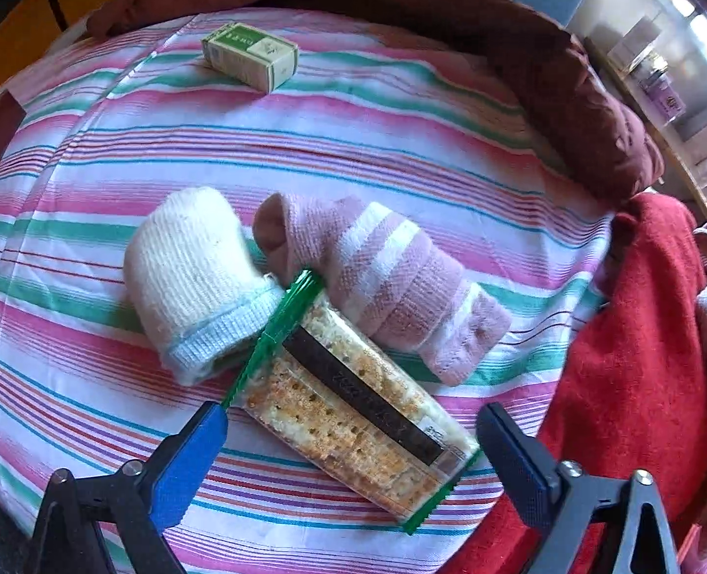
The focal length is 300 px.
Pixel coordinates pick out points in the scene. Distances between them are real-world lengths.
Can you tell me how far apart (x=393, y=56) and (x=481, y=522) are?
12.65 inches

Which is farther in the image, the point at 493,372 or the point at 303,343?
the point at 493,372

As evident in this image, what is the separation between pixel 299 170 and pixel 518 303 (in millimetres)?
147

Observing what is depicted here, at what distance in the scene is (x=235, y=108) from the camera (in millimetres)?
168

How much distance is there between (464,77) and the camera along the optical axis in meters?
0.211

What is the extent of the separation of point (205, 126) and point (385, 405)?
0.630 ft

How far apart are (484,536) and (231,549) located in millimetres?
124

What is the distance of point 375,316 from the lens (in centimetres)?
11.1

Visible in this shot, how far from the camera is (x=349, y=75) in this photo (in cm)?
18.8

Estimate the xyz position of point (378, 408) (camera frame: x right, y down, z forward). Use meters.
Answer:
(0.009, 0.045, 0.105)

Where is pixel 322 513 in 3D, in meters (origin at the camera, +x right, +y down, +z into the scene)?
(-0.014, 0.103, 0.109)

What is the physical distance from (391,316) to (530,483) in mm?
75

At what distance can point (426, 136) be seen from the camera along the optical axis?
0.184m

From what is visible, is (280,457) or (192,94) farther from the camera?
(192,94)

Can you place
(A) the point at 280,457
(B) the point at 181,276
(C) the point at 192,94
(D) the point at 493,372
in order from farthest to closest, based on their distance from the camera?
(C) the point at 192,94, (D) the point at 493,372, (A) the point at 280,457, (B) the point at 181,276

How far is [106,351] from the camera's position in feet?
0.373

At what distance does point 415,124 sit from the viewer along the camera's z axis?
185 millimetres

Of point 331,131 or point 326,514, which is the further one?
point 331,131

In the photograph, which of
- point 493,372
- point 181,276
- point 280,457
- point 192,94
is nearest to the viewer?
point 181,276

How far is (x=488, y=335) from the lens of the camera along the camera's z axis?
0.130 metres

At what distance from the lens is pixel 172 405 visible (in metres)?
0.114

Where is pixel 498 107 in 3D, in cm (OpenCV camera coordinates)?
(12.5, -16.0, 20.9)
